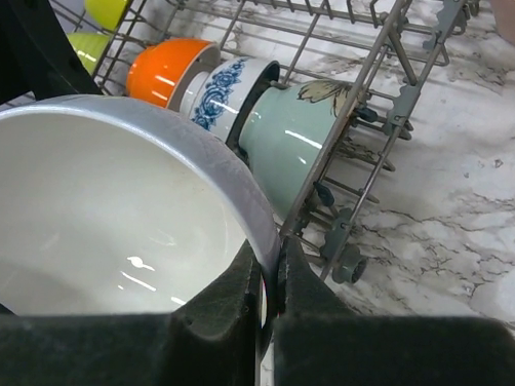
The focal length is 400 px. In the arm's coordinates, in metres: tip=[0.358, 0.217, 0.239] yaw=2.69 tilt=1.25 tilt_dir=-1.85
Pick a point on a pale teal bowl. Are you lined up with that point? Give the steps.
Pale teal bowl: at (284, 132)
Spot straight below the gripper: (410, 293)
Offset right in the image: about -0.042 m
Offset up in the image: about 0.095 m
Image right, in the arm's axes = (cos(yaw), sin(yaw)) = (cos(2.69), sin(2.69)) = (-0.900, 0.436)
Image up, in the arm's axes = (-sin(yaw), cos(yaw)) = (-0.436, -0.900)
Move = offset right * image right + offset up * image up = -0.042 * (-0.900, 0.436) + 0.095 * (-0.436, -0.900) = (-0.004, -0.104) m
Goal = tip + move = (0.358, 0.217) + (-0.004, -0.104) = (0.354, 0.113) m
Distance to move = sqrt((-0.004)^2 + (-0.104)^2) = 0.104 m
Lined up (within 0.02 m)? 0.104 >= 0.02, so no
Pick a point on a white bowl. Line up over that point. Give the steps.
White bowl: at (104, 206)
Spot straight below the gripper: (410, 293)
Offset right in the image: about -0.066 m
Offset up in the image: about 0.018 m
Image right, in the arm's axes = (cos(yaw), sin(yaw)) = (cos(2.69), sin(2.69)) = (-0.900, 0.436)
Image up, in the arm's axes = (-sin(yaw), cos(yaw)) = (-0.436, -0.900)
Move = offset right * image right + offset up * image up = -0.066 * (-0.900, 0.436) + 0.018 * (-0.436, -0.900) = (0.052, -0.045) m
Goal = tip + move = (0.358, 0.217) + (0.052, -0.045) = (0.410, 0.172) m
Distance to move = sqrt(0.052^2 + (-0.045)^2) = 0.069 m
Lined up already (within 0.02 m)? 0.069 >= 0.02, so no
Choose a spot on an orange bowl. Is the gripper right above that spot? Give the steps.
Orange bowl: at (161, 73)
Spot straight below the gripper: (410, 293)
Offset right in the image: about -0.167 m
Offset up in the image: about 0.188 m
Image right, in the arm's axes = (cos(yaw), sin(yaw)) = (cos(2.69), sin(2.69)) = (-0.900, 0.436)
Image up, in the arm's axes = (-sin(yaw), cos(yaw)) = (-0.436, -0.900)
Move = offset right * image right + offset up * image up = -0.167 * (-0.900, 0.436) + 0.188 * (-0.436, -0.900) = (0.068, -0.242) m
Goal = tip + move = (0.358, 0.217) + (0.068, -0.242) = (0.426, -0.025) m
Distance to move = sqrt(0.068^2 + (-0.242)^2) = 0.251 m
Lined up (within 0.02 m)? 0.251 >= 0.02, so no
